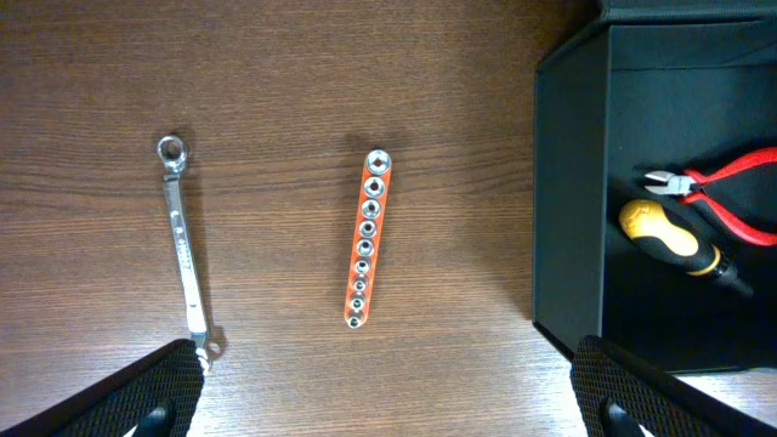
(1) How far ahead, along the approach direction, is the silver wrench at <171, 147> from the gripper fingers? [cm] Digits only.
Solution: 19.1
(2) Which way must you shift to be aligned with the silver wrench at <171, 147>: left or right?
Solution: left
